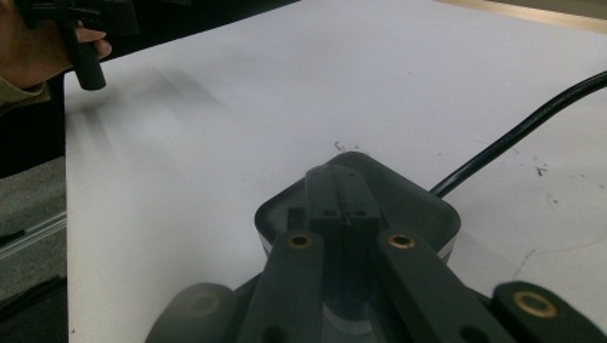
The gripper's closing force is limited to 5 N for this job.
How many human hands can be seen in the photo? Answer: One hand
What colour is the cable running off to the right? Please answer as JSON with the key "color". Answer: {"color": "black"}
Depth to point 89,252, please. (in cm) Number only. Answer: 19.4
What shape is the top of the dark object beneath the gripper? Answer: Square with rounded corners
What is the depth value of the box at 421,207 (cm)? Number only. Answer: 11.4
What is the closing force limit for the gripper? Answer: The gripper's closing force is limited to 5 N.
